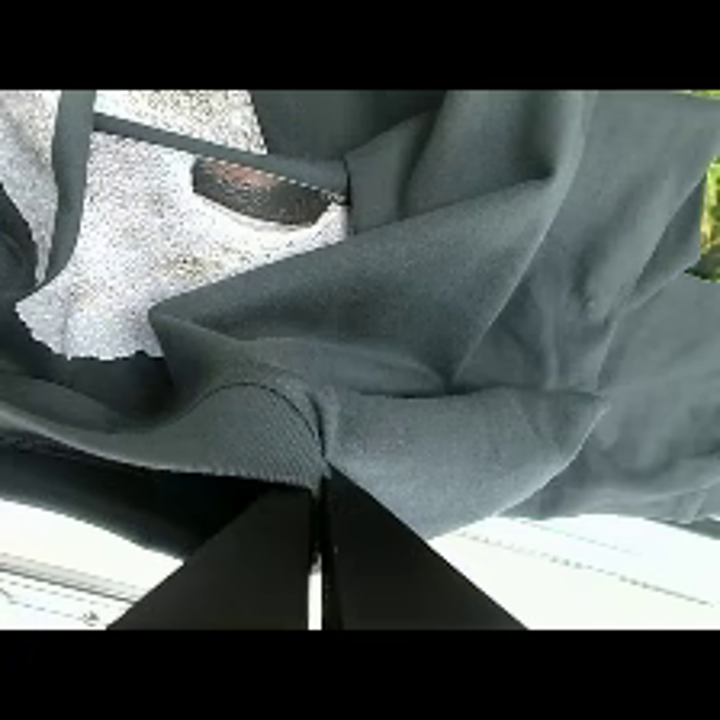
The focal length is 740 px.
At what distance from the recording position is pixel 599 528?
1.308 feet

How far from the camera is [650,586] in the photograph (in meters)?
0.418

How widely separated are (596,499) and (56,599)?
28.3 cm

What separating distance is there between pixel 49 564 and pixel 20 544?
0.018 m

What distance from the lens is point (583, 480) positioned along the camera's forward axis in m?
0.360

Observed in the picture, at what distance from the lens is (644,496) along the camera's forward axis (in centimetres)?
36.4

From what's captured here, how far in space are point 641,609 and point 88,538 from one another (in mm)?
310

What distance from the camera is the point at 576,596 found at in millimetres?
418

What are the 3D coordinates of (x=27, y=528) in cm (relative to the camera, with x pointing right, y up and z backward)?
(-14.4, -6.6, -37.3)

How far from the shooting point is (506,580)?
41.0 centimetres

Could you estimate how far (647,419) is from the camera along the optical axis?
35.4 cm

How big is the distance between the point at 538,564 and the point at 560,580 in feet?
0.060

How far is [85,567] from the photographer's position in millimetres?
384

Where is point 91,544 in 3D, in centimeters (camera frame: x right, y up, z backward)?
(-11.3, -7.5, -37.8)

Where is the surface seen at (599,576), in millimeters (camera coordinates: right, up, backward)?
(160, -100, -413)

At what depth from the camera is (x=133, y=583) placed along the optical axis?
0.389 m
